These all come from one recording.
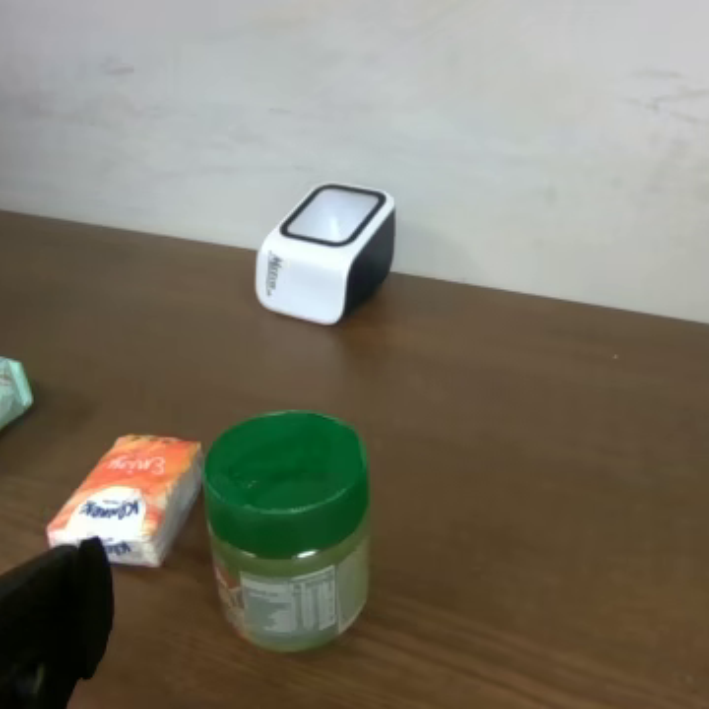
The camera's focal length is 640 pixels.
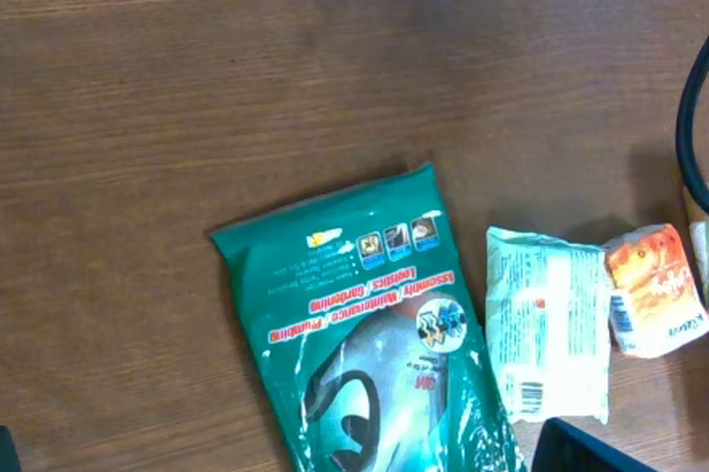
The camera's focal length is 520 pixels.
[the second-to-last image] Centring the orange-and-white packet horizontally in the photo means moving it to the right.
